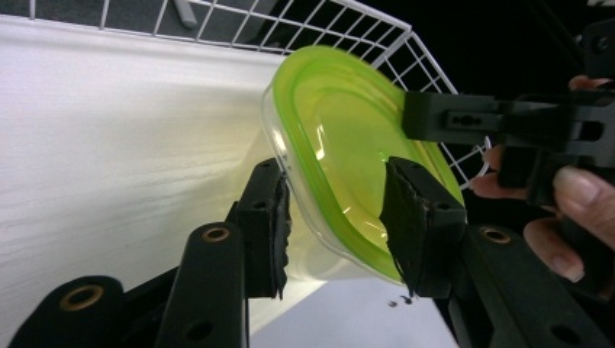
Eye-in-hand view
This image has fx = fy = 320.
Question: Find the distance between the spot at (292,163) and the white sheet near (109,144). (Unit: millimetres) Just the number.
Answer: 79

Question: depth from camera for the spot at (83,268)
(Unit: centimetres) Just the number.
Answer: 10.3

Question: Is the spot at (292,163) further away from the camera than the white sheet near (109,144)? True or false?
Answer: false

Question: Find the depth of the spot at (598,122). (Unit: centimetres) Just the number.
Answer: 12.6

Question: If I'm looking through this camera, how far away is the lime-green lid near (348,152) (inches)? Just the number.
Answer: 5.6

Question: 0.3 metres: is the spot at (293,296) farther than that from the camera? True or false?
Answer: false

